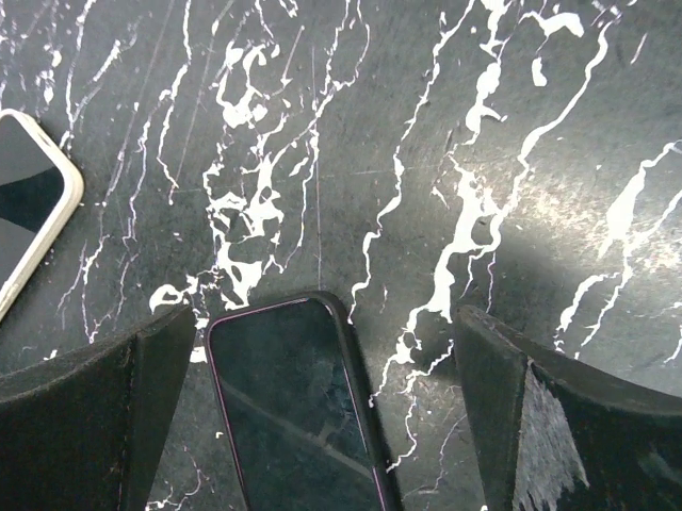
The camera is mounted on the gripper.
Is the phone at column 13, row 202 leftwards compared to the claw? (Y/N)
Y.
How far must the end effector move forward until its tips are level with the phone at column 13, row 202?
123 millimetres in the pointing direction.
